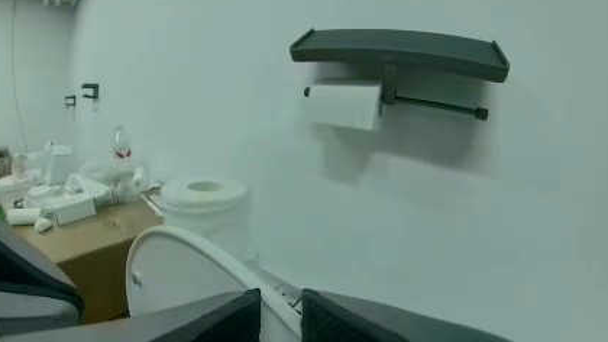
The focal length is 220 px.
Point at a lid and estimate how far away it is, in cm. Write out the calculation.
Pixel: (197, 192)
Edges: (161, 192), (248, 192)
Apparent size = 248 - 161 = 87 px
Actual size: about 9.8 cm
Depth = focal length * actual size / apparent size = 220 * 9.8 / 87 = 24.8 cm
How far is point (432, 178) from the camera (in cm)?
30.3
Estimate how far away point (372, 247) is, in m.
0.376
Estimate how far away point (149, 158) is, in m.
0.768
